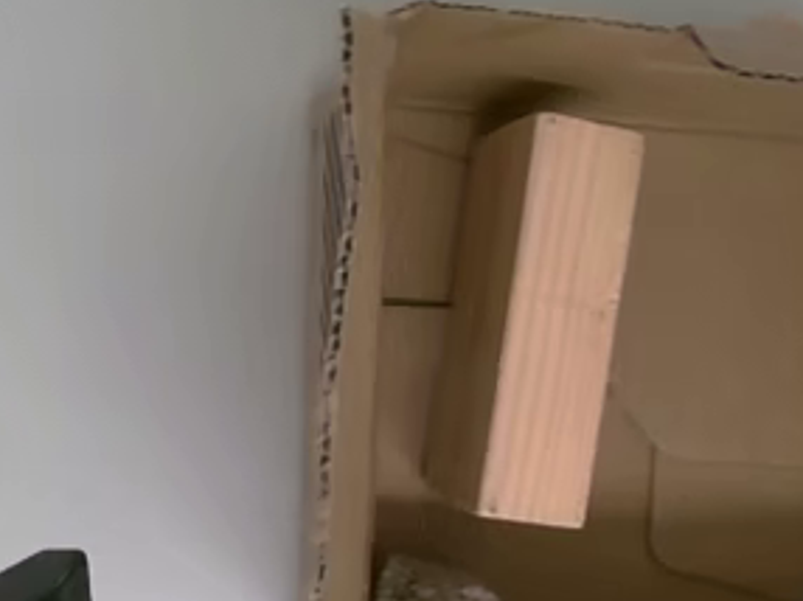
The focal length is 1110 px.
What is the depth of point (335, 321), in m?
0.214
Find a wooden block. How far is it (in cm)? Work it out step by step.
Position in the image: (554, 181)
Opposite edges: (499, 518), (563, 116)
Size in the image = sqrt((563 - 499)^2 + (518 - 116)^2) = 407 px
Actual size: about 12.4 cm
Depth = focal length * actual size / size in the image = 1110 * 12.4 / 407 = 33.8 cm
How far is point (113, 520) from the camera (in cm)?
38.4
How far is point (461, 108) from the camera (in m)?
0.392
